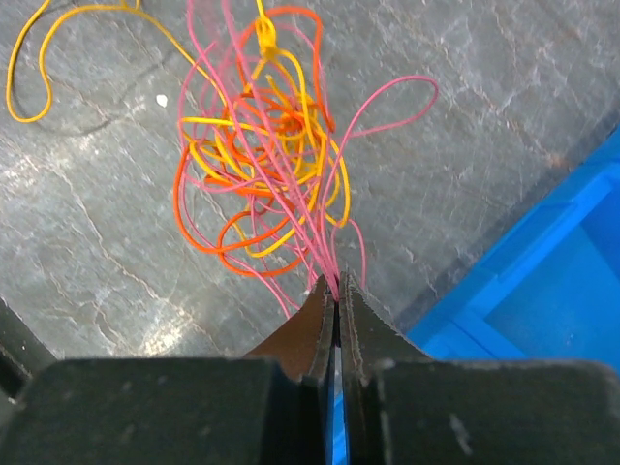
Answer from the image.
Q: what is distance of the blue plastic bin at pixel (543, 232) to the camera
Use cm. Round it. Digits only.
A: 26
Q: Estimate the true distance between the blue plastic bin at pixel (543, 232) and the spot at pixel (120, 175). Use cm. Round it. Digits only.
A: 27
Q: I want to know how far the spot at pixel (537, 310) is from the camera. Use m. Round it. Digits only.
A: 0.32
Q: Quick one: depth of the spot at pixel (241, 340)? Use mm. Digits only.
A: 291
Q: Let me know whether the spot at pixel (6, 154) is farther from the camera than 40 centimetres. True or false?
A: false
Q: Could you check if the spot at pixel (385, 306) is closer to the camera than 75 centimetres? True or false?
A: true
